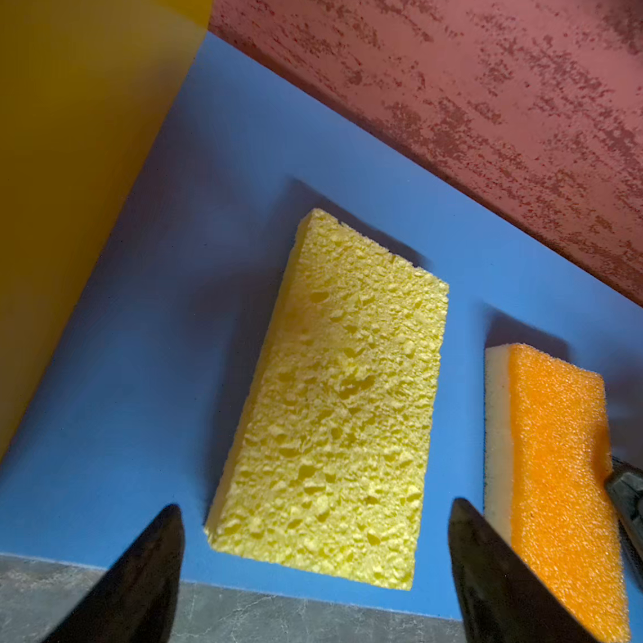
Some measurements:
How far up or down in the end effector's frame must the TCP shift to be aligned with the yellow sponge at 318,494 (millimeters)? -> Down: 26 millimeters.
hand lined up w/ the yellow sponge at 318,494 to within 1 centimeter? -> No.
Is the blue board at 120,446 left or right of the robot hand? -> Left.
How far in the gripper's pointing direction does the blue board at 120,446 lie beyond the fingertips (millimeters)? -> 28 millimeters.
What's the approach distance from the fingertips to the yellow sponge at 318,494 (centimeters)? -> 2.7 centimeters.
